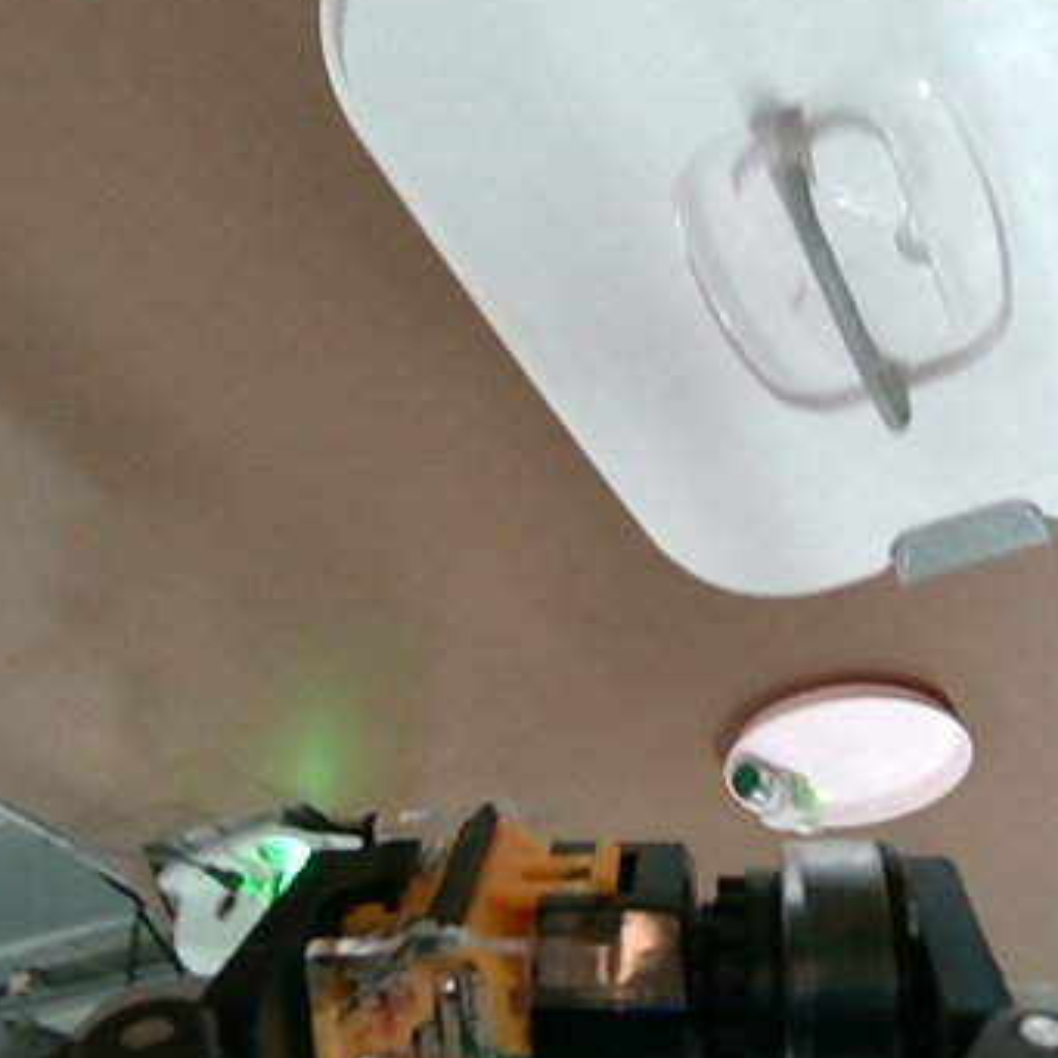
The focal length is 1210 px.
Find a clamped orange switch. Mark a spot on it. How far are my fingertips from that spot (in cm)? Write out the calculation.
Where the fingertips would meet: pixel (629, 943), depth ≈ 16.4 cm
Clamped orange switch: pixel (470, 1006), depth ≈ 12.5 cm
Ahead = object depth - fingertip depth = 12.5 - 16.4 = -3.9 cm
Right of the fingertips ≈ -1.4 cm
Down from the fingertips ≈ -0.8 cm
Distance = sqrt(ahead^2 + right^2 + down^2) = sqrt((-3.9)^2 + (-1.4)^2 + (-0.8)^2) = 4.2 cm
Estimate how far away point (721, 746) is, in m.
0.894
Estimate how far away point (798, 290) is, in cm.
40.4
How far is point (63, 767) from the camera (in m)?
0.868
